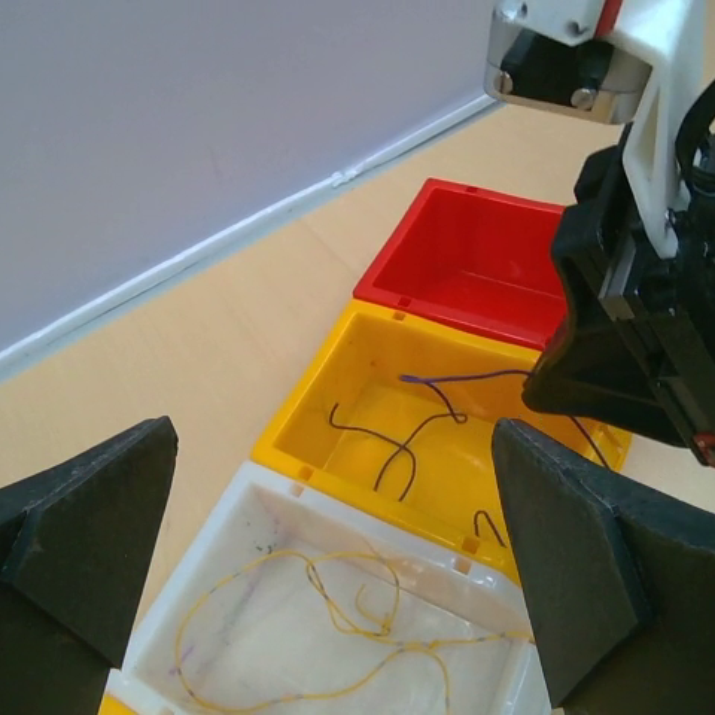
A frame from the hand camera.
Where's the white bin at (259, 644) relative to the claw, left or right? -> Left.
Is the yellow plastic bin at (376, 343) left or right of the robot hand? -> I'm going with right.
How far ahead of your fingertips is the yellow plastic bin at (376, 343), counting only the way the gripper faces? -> Roughly 6.5 in ahead of the tips.
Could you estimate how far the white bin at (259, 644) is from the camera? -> It's 12.7 in away.
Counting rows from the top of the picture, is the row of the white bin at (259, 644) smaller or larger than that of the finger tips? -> The row number is larger for the white bin at (259, 644).
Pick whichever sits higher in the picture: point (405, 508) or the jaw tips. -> The jaw tips are higher in the picture.
